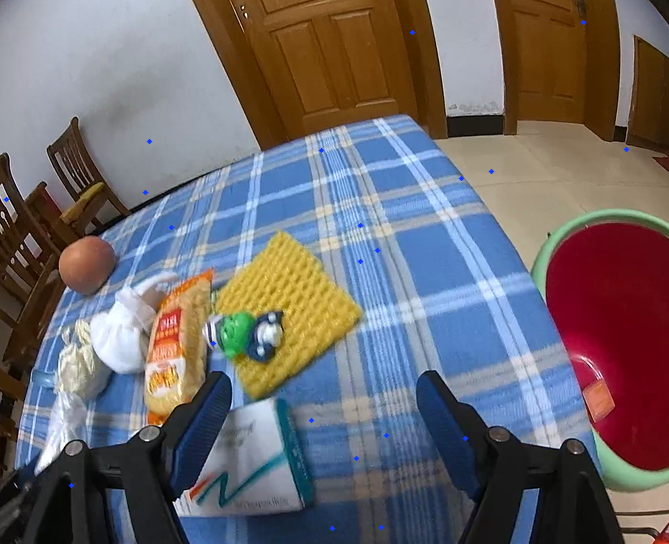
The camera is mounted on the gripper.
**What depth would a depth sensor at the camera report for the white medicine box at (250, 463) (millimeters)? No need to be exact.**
about 100 mm

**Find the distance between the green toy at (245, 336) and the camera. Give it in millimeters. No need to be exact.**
about 138 mm

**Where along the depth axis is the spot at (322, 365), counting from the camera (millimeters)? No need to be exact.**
about 145 mm

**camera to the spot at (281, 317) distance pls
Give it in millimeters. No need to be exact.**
about 149 mm

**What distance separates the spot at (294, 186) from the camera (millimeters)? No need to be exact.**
about 265 mm

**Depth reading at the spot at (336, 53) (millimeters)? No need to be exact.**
about 1230 mm

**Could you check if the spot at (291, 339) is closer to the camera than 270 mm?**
yep

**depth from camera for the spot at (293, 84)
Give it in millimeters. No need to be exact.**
about 1365 mm

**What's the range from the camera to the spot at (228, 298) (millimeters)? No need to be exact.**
about 174 mm

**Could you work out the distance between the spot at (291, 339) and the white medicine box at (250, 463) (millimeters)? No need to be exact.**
about 65 mm

